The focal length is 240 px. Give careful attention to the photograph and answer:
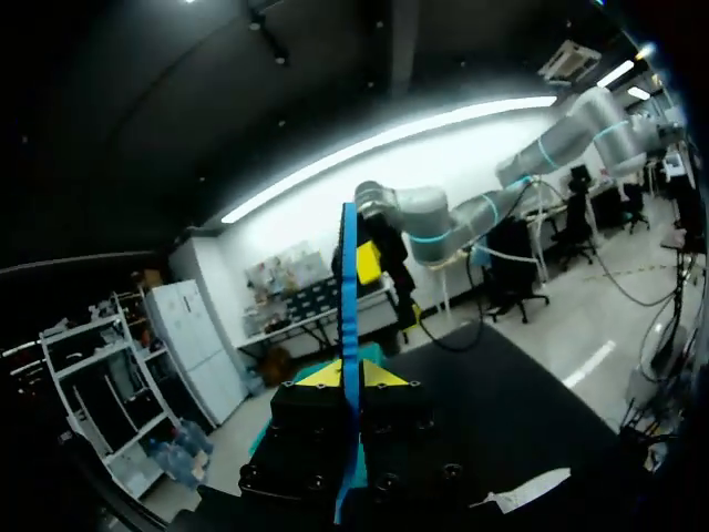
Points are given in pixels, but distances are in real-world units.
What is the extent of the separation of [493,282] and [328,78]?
296.7 cm

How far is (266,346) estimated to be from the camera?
3.540 metres

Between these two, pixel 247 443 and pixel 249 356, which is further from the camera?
pixel 249 356

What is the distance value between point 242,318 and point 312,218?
1.913m

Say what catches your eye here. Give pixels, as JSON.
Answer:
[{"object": "insole", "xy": [350, 288]}]

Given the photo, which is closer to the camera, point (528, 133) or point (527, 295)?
point (527, 295)

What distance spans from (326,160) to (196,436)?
3.506 m

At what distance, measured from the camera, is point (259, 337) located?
9.970 ft

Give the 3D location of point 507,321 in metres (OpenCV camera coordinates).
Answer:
(1.504, 0.491, 1.909)

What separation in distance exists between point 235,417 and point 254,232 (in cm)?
272.9

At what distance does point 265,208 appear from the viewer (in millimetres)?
3380

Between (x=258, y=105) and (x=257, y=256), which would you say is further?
(x=257, y=256)

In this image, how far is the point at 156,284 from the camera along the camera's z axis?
229.4 cm

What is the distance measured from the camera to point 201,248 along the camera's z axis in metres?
3.030

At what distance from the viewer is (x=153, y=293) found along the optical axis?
79.18 inches

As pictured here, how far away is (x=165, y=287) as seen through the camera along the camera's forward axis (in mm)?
2237

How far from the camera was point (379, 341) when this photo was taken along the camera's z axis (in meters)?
3.167

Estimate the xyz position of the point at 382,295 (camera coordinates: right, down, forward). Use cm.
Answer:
(37.4, 31.3, 310.6)
